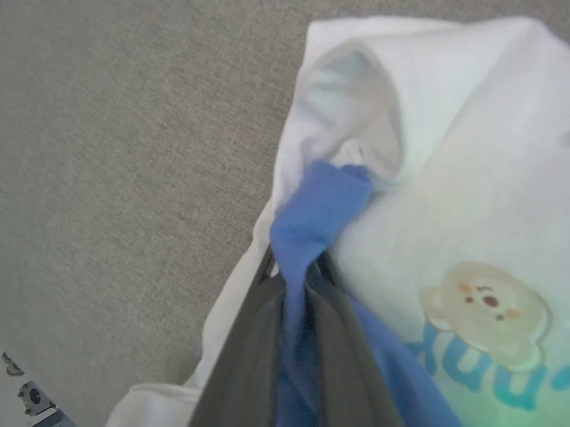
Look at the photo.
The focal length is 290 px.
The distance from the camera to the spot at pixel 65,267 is 14.9 cm.
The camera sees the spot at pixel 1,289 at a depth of 16.6 cm.
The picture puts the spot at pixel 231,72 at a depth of 11.8 cm.
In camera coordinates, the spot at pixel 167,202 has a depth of 12.8 cm.
